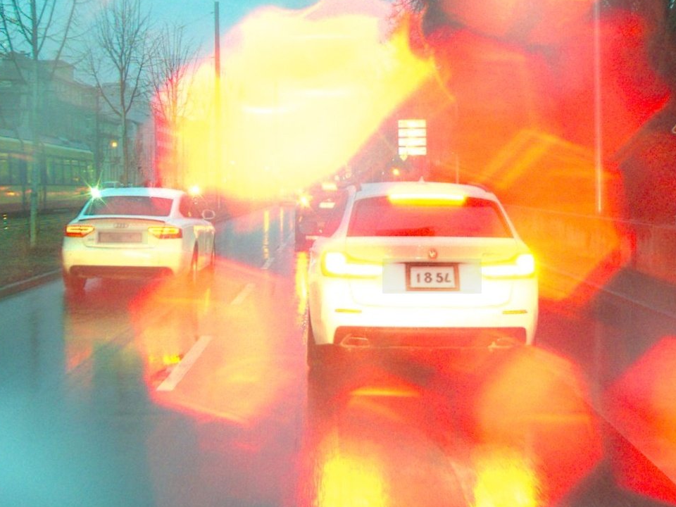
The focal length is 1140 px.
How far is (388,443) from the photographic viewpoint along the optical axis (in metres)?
8.08

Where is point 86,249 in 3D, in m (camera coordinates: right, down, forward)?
(-3.24, -0.05, 14.68)

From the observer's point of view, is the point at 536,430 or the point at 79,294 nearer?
the point at 536,430

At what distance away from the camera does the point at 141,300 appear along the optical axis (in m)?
14.7

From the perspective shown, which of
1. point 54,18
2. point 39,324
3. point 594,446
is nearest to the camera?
point 594,446

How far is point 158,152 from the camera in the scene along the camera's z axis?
48.2 feet

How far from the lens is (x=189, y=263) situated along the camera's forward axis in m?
14.9

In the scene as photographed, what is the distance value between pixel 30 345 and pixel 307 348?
722cm

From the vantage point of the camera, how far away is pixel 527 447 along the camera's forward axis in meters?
8.11

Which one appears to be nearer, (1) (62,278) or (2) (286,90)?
(1) (62,278)

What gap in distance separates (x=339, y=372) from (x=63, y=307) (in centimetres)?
732

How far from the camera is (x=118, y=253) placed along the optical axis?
14577mm

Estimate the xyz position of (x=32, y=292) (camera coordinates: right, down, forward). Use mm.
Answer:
(-3920, 478, 14686)

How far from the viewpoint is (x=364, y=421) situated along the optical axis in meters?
8.10

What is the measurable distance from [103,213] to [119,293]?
1014 mm

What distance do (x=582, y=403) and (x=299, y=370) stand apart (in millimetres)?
2018

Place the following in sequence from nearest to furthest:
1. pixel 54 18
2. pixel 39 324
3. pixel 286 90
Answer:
pixel 39 324, pixel 54 18, pixel 286 90

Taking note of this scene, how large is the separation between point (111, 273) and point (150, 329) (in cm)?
84

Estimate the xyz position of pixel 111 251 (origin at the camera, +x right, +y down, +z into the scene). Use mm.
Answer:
(-2906, -20, 14646)

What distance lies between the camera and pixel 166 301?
14743mm

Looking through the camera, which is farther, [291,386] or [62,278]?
[62,278]

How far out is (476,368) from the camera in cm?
815

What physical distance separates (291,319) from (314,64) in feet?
217
